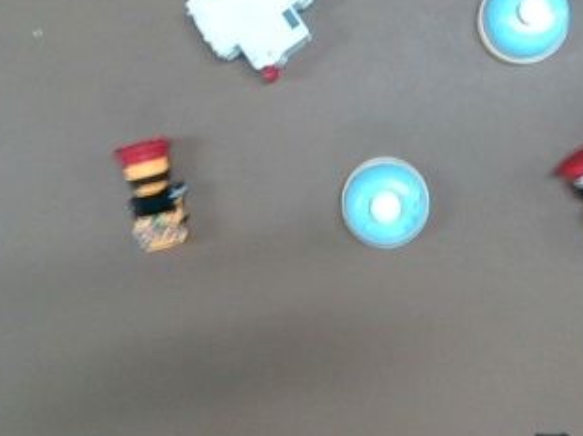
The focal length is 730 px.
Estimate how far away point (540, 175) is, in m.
0.538
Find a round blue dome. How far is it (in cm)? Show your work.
Location: (523, 17)
Edge pixels: (478, 18), (568, 18)
Apparent size = 568 - 478 = 90 px
Real size: about 6.2 cm
Distance = focal length * real size / apparent size = 730 * 6.2 / 90 = 50.3 cm
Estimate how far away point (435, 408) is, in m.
0.553
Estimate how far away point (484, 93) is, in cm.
53.4
